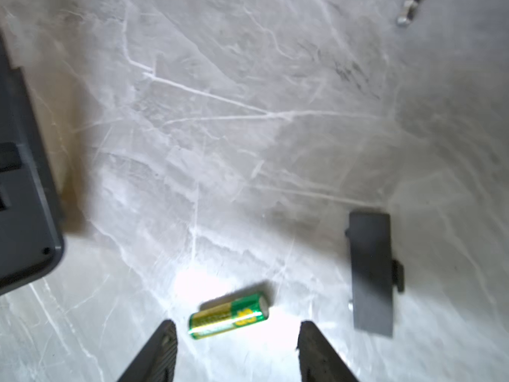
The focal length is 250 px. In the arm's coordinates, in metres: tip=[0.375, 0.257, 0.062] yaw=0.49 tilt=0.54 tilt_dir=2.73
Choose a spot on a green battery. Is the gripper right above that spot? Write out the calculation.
Green battery: pixel (248, 310)
Going straight down, the gripper lands at: (268, 282)
Error right in the picture ≈ -0.009 m
Error up in the picture ≈ -0.013 m
Picture right, in the arm's axes = (cos(yaw), sin(yaw)) = (cos(0.49), sin(0.49)) = (0.882, 0.471)
Picture up, in the arm's axes = (-sin(yaw), cos(yaw)) = (-0.471, 0.882)
Move = error right · picture right + error up · picture up = -0.009 · (0.882, 0.471) + (-0.013) · (-0.471, 0.882) = (-0.002, -0.016) m
Goal = tip + move = (0.375, 0.257) + (-0.002, -0.016) = (0.373, 0.241) m
Distance to move = √((-0.002)² + (-0.016)²) = 0.016 m
Lined up (within 0.02 m)? 0.016 < 0.02, so yes
